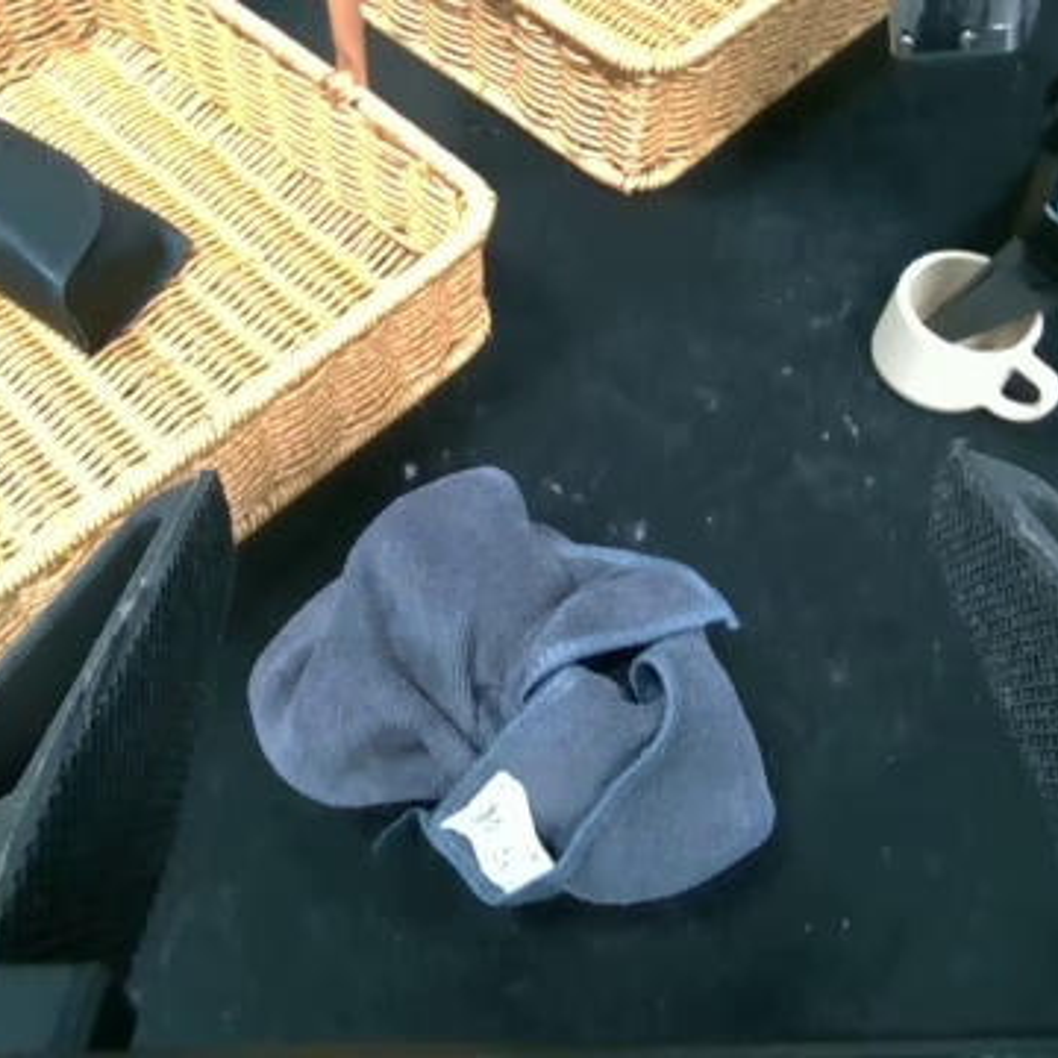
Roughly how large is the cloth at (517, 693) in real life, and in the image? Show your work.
Real span ≈ 14.9 cm
Edges: (330, 583), (763, 839)
Span in the image = √((763 - 330)² + (839 - 583)²) = 503 px
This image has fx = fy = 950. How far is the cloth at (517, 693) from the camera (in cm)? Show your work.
Depth = focal length · real span / span in the image = 950 · 14.9 / 503 = 28.1 cm
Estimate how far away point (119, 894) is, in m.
0.086
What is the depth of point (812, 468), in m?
0.373
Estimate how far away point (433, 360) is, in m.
0.378
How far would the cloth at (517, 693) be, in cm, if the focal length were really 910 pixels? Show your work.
Depth = focal length · real span / span in the image = 910 · 14.9 / 503 = 27.0 cm
